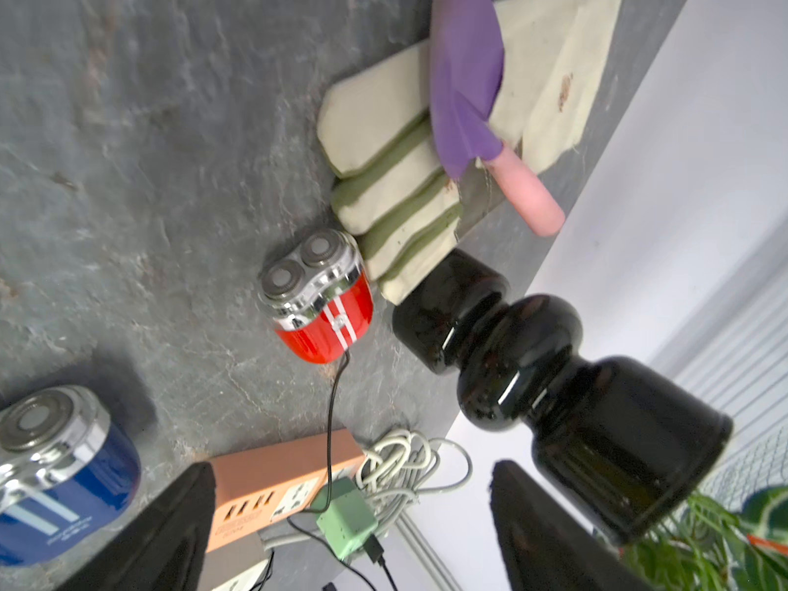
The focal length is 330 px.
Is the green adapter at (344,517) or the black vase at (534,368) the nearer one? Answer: black vase
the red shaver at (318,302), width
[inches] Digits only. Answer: 1.9
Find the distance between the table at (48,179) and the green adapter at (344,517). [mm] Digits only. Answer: 278
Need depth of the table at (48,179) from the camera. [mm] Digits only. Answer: 99
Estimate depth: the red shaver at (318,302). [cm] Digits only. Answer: 15.4
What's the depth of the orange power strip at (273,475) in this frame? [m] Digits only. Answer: 0.232
